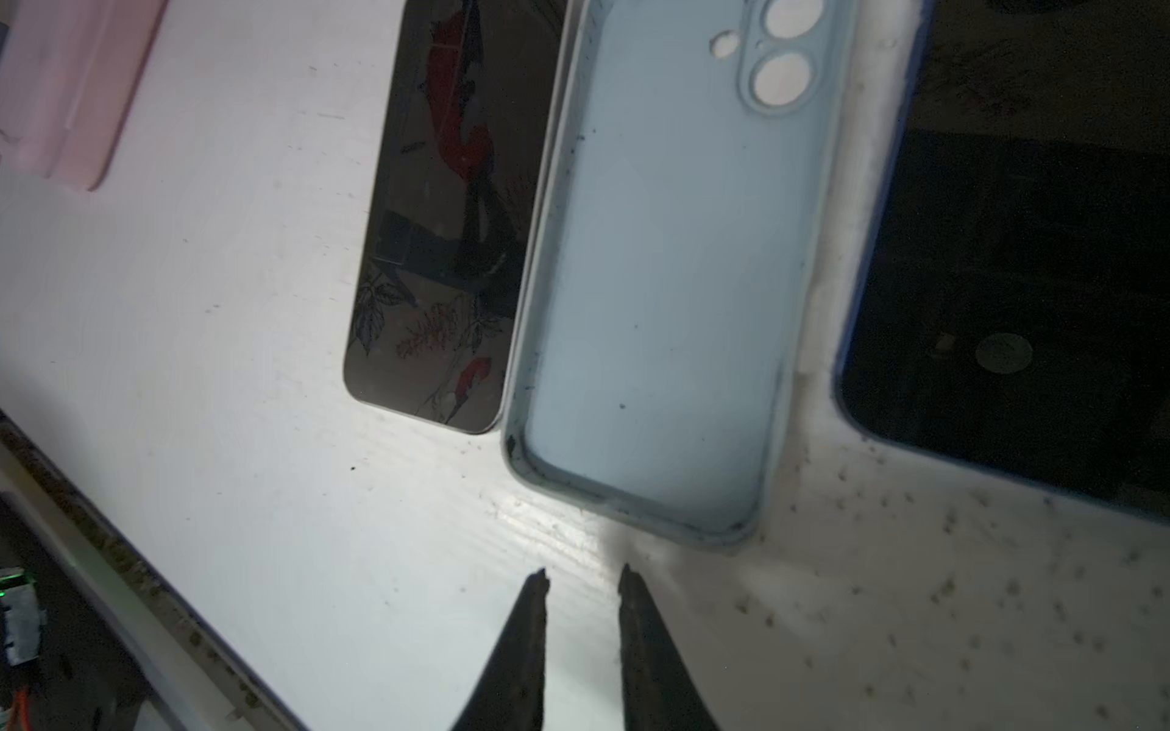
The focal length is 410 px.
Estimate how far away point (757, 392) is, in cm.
10.7
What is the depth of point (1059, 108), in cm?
8.5
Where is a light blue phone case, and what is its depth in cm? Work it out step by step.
Location: (680, 209)
Edge pixels: (536, 231), (807, 277)
Size in pixels = √((807 - 536)² + (277 - 231)²) = 275 px
Actual size ≈ 7.8 cm
Depth = focal length × actual size / size in pixels = 410 × 7.8 / 275 = 11.6 cm
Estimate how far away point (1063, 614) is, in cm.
8.4
